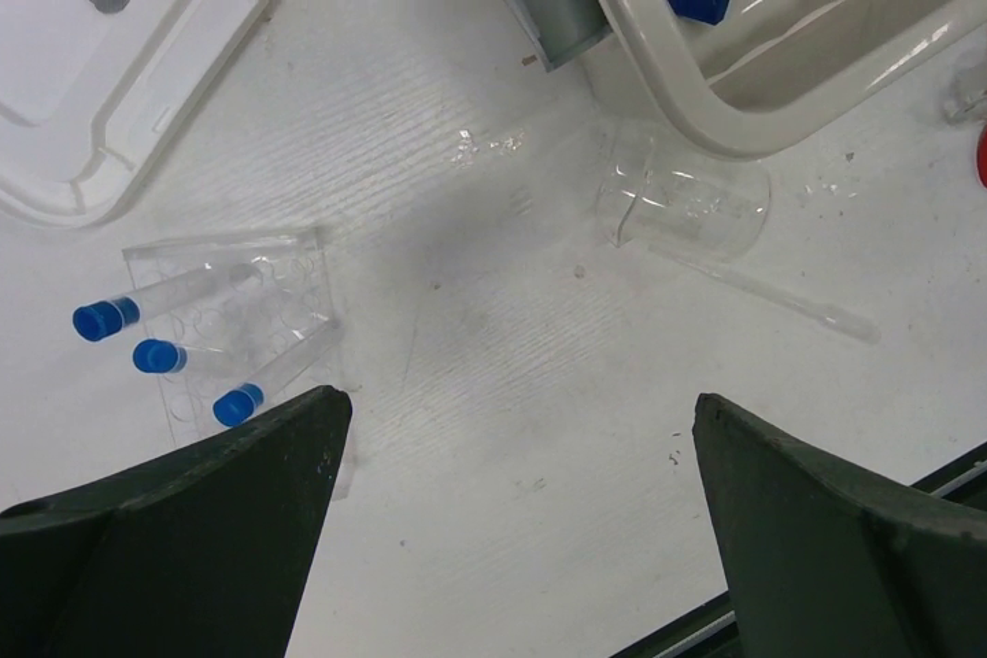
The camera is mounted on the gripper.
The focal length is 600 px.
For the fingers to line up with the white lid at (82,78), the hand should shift 7.8 inches left.
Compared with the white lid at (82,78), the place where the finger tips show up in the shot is lower.
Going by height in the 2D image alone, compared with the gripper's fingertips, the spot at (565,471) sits lower.
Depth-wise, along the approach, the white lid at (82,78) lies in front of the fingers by 6.7 inches.
